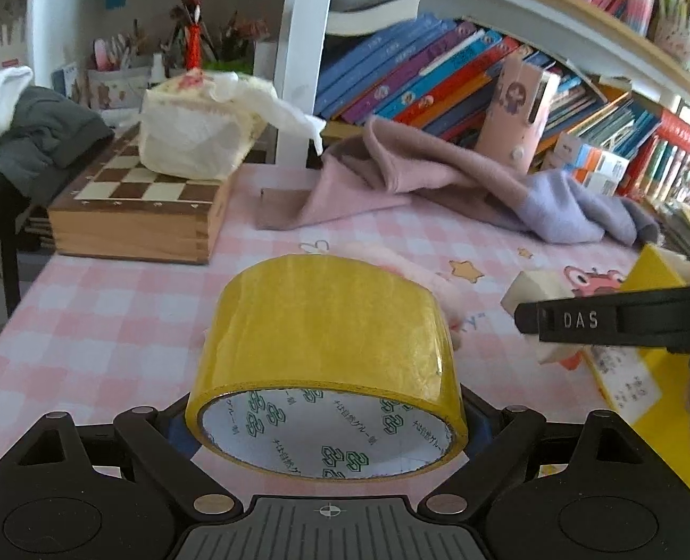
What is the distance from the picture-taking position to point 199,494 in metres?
0.060

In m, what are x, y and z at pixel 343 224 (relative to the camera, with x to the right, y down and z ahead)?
(-0.001, -0.055, 0.392)

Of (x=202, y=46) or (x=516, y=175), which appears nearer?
(x=516, y=175)

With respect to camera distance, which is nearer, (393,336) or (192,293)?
(393,336)

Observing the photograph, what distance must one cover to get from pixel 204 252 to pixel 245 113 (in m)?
0.113

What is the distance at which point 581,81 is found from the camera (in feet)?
1.628

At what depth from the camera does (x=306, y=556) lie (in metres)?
0.047

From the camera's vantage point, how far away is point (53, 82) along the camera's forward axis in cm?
44.6

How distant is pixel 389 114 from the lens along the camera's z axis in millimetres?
529

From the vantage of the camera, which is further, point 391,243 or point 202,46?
point 202,46

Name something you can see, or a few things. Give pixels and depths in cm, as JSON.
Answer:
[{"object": "tissue pack", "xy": [198, 138], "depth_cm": 28.7}, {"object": "yellow tape roll", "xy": [331, 335], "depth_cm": 9.2}, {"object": "wooden chess box", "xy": [139, 212], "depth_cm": 27.0}]

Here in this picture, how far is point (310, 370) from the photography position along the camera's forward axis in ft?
0.282

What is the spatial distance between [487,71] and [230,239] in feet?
1.416

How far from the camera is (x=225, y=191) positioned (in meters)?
0.340

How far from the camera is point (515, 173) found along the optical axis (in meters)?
0.442

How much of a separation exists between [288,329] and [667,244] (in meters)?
0.797

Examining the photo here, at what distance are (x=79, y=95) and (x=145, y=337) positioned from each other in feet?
1.778

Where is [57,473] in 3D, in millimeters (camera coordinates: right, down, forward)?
(-56, 37, 55)
